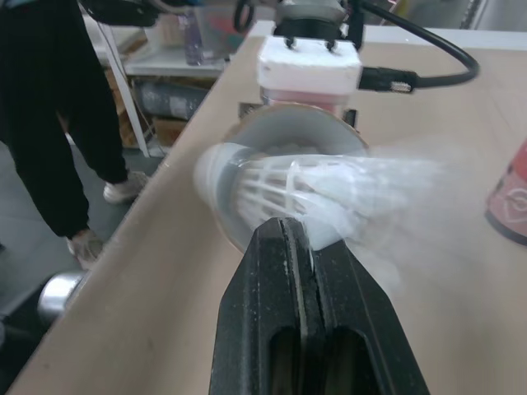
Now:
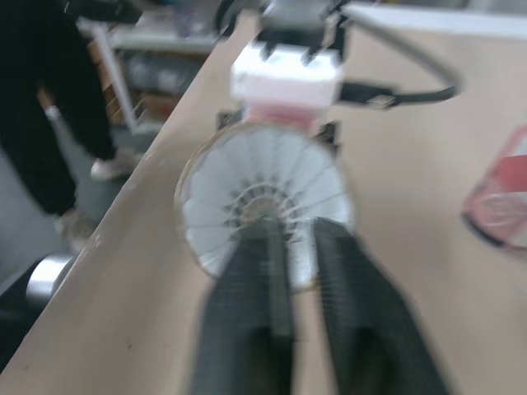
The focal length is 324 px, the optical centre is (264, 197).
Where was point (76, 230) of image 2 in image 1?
[87, 249]
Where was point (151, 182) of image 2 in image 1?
[168, 187]
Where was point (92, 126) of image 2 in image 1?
[106, 148]
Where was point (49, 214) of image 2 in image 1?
[60, 236]
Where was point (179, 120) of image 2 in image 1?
[194, 130]
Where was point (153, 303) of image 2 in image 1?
[172, 302]
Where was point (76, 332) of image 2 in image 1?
[93, 331]
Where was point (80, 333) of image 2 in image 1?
[97, 332]
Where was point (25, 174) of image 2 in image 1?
[40, 195]
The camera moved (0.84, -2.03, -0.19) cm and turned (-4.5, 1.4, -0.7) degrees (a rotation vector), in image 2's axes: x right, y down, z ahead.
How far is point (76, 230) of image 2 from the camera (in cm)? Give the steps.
In image 1: (87, 249)
Lens distortion: small
Corrected for the turn = (87, 249) rotated by (4.5, -1.4, 0.7) degrees = (78, 221)
Shift in y = 221 - 230 = -9 px, too small to triangulate
Depth by eye ≈ 101.6 cm
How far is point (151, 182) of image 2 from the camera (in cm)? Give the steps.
In image 1: (168, 187)
Lens distortion: small
Corrected for the turn = (168, 187) rotated by (4.5, -1.4, 0.7) degrees = (159, 160)
Shift in y = 160 - 182 = -22 px
Pixels from centre = 160 - 197 = -37 px
Depth = (focal length * move down - pixels from centre * move ahead) / shift = (324 * (-2.03) - (-37) * (-0.19)) / (-22) = (-657.72 - 7.03) / (-22) = -664.75 / (-22) = 30.2 cm
